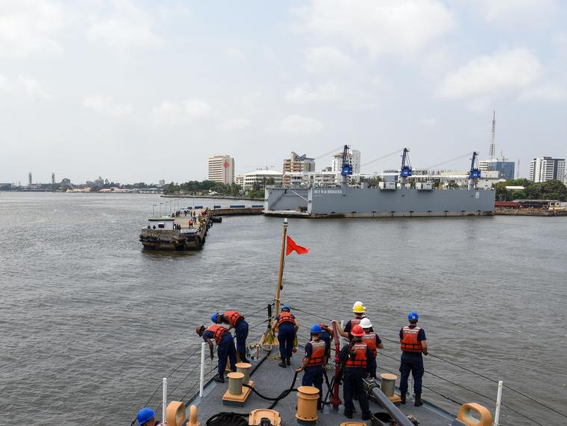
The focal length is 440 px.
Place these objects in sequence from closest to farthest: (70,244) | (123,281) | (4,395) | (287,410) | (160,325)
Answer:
(287,410) → (4,395) → (160,325) → (123,281) → (70,244)

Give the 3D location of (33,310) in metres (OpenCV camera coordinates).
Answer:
(-12.65, 4.92, 22.52)

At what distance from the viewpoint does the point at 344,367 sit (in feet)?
24.2

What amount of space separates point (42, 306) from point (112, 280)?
6.82m

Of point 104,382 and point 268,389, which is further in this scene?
point 104,382

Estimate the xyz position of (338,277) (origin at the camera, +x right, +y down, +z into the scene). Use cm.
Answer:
(404, 480, 3239)

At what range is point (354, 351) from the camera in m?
7.09

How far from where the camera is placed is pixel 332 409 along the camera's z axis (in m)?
7.68

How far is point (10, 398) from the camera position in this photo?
44.3ft

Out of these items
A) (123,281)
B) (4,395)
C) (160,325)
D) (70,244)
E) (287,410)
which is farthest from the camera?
(70,244)

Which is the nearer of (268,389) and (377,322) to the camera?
(268,389)

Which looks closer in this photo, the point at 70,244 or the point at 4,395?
the point at 4,395

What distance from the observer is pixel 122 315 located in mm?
21689

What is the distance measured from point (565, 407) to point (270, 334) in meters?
10.3

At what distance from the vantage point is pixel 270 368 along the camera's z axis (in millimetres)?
9490

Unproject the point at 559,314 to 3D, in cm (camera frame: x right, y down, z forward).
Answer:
(1497, 551, 2353)

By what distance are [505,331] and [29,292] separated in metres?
26.1

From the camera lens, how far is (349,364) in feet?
23.5

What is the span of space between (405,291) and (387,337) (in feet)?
31.1

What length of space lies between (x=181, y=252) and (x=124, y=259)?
261 inches

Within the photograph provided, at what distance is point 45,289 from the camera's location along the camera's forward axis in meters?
27.1

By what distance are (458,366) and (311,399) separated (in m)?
11.4

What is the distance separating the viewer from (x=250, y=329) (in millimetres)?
19233
